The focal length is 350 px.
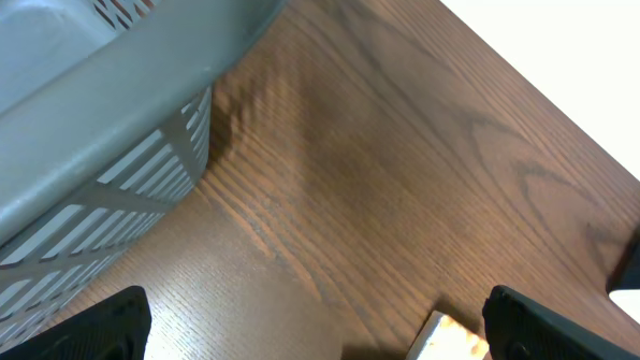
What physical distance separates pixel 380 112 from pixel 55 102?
0.328 metres

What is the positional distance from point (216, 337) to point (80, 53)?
0.276 m

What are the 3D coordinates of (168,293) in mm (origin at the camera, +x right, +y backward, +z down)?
(-134, -303, 101)

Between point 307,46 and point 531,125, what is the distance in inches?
10.77

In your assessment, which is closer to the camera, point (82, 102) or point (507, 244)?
point (82, 102)

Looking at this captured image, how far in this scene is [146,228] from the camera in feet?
0.899

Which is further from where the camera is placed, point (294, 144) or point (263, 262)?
point (294, 144)

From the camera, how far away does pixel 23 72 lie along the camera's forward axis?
0.938 ft

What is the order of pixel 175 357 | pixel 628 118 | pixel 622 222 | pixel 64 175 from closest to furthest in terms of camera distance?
pixel 64 175, pixel 175 357, pixel 628 118, pixel 622 222

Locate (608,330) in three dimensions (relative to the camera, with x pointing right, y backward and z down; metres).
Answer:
(0.315, -0.380, 0.164)

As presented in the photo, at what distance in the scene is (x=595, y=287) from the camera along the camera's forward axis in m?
0.387

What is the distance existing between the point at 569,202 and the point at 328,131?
0.955 feet

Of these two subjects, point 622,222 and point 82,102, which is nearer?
point 82,102

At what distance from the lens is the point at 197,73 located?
3.33 inches

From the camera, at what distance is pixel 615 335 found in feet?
1.250

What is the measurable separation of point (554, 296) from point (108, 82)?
44.8 cm

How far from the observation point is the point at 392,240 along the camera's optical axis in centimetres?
35.2

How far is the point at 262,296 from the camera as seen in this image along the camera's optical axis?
0.318m

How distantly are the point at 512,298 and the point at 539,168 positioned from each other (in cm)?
38.3

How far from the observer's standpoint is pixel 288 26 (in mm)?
372

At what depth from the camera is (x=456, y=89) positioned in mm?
398

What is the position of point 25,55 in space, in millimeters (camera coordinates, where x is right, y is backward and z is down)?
(-250, -289, -105)

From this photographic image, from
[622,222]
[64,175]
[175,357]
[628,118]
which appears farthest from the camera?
[622,222]
